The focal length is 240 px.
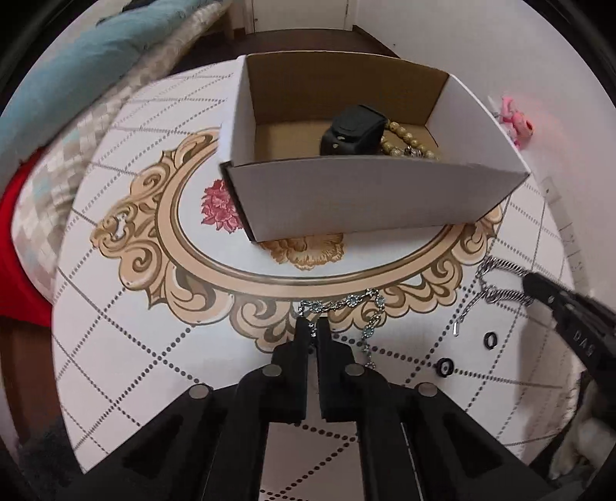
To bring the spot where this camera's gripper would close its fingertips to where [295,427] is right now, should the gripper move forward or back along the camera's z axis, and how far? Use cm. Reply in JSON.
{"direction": "back", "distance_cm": 2.2}

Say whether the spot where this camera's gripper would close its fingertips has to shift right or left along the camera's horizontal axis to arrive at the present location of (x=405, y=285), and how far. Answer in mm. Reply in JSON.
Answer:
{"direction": "right", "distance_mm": 61}

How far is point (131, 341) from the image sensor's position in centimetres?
11.7

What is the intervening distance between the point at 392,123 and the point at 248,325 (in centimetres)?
20.2

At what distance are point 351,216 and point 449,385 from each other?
126mm

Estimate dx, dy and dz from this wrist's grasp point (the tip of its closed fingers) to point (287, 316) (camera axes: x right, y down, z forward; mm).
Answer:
(-13, -4, 0)

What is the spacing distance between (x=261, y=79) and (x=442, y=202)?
0.506 ft

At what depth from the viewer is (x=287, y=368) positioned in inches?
3.22

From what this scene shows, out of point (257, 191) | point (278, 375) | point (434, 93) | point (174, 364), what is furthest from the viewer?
point (434, 93)

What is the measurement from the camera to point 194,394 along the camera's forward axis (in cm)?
6.2

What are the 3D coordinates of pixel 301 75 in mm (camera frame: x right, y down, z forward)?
(-7, -140, 138)

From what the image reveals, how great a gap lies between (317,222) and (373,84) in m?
0.13

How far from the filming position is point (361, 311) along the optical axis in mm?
133

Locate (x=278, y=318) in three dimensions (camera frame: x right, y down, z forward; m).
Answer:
(-0.018, 0.032, 0.130)

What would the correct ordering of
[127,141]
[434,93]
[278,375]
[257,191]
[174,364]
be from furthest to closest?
[127,141] > [434,93] > [174,364] > [257,191] > [278,375]

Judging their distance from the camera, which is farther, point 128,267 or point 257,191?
point 128,267

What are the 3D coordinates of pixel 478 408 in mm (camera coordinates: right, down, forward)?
(121, 106, 112)

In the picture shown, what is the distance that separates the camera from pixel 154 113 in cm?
19.2

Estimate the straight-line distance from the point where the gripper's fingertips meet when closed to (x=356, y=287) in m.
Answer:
0.03

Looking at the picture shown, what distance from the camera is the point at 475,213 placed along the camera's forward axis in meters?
0.14

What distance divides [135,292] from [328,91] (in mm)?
209

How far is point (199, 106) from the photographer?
0.19m

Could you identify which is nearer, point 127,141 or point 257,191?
point 257,191

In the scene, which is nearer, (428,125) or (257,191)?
(257,191)

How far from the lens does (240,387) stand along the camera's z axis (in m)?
0.07

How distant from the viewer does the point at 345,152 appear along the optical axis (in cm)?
11.3
